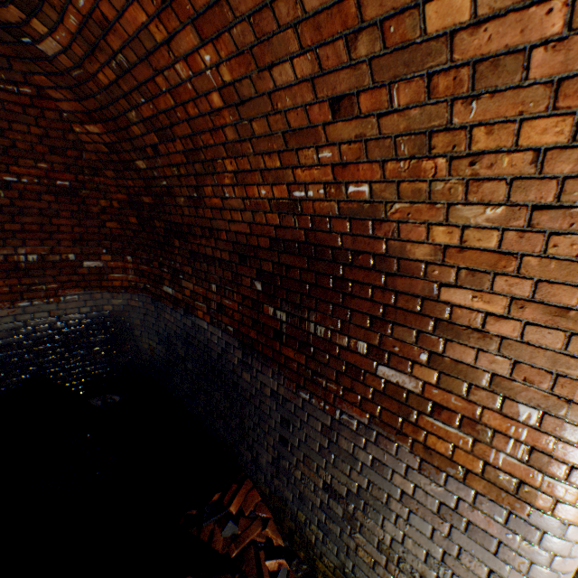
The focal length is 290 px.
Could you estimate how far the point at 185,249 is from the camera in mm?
3131

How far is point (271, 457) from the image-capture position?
8.57ft

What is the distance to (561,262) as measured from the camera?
3.35 ft

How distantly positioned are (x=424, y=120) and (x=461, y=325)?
2.93ft

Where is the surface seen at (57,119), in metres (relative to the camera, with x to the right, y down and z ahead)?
(-2.23, -1.63, 2.78)

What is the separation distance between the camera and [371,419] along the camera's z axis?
5.98 ft

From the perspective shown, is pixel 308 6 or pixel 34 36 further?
pixel 34 36

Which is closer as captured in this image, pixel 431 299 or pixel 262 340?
pixel 431 299

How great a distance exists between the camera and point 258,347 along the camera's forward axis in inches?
99.8

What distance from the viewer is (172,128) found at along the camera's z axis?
2121mm

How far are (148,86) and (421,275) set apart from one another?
6.82 ft

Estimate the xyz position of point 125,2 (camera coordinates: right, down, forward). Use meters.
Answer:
(-0.81, -1.43, 1.44)

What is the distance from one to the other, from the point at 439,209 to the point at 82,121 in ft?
10.8

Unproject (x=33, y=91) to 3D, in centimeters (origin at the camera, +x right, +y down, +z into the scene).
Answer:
(-222, -172, 252)

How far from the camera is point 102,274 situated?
13.2 feet

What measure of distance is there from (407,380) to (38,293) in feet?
14.2

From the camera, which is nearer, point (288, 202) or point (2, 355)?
point (288, 202)

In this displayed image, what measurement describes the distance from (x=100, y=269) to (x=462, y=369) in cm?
436

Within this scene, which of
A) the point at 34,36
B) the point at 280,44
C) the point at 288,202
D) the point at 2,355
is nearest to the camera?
the point at 280,44

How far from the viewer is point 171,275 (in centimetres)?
356

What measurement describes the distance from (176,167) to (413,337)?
2269mm

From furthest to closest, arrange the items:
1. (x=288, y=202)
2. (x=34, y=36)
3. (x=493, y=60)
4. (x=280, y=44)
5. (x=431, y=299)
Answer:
1. (x=34, y=36)
2. (x=288, y=202)
3. (x=431, y=299)
4. (x=280, y=44)
5. (x=493, y=60)

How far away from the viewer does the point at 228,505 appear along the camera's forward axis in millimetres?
2676
